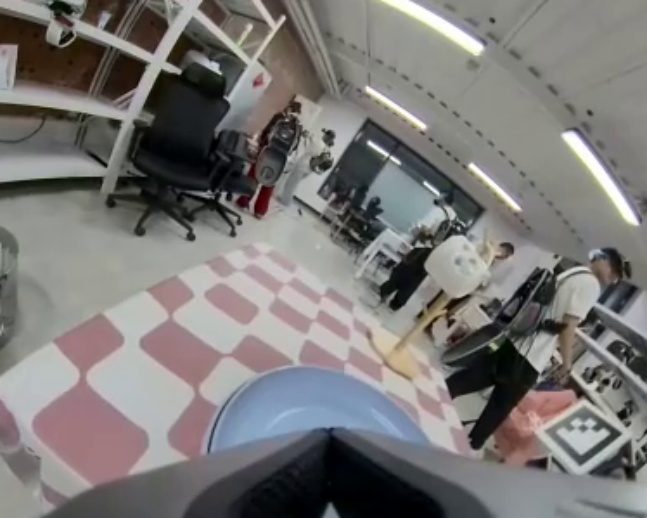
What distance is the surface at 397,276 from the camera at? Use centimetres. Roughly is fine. approximately 317cm
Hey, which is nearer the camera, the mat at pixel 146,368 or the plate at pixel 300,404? the mat
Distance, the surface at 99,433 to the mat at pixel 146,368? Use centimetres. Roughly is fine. approximately 8cm
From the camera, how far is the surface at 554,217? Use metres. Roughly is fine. approximately 3.81m
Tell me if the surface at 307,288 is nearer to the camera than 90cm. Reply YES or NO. YES
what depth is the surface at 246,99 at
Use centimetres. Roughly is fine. approximately 257cm
